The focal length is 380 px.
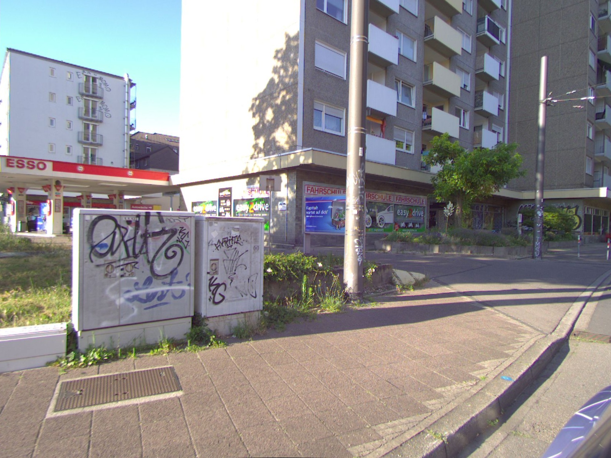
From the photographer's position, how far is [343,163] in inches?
674

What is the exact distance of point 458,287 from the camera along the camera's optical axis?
8149mm

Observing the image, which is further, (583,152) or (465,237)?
(583,152)

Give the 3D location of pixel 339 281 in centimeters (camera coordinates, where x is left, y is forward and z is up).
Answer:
(-62, 711, -94)

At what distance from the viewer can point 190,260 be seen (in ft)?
13.4

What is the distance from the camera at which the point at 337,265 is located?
704cm

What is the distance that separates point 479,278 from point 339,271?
11.1 ft

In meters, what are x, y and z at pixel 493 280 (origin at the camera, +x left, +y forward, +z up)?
(-4.44, 9.26, -1.17)

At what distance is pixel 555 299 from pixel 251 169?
46.9 ft

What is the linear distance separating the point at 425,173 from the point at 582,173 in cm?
1691

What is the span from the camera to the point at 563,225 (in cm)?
2558

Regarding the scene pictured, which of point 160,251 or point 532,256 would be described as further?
point 532,256

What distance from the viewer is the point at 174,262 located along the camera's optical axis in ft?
13.1

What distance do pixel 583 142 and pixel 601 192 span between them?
402 cm

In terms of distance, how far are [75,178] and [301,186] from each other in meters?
16.4

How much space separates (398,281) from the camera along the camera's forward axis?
323 inches

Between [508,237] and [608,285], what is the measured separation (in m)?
6.43

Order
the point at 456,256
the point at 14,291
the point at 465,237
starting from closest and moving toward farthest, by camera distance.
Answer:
1. the point at 14,291
2. the point at 456,256
3. the point at 465,237

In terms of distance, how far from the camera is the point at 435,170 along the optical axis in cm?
2422

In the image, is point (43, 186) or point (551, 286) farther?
point (43, 186)

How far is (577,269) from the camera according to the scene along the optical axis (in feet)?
43.2

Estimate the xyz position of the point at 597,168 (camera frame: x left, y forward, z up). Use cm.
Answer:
(-2394, 3264, 483)

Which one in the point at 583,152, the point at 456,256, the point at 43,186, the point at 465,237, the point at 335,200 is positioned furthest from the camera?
the point at 583,152
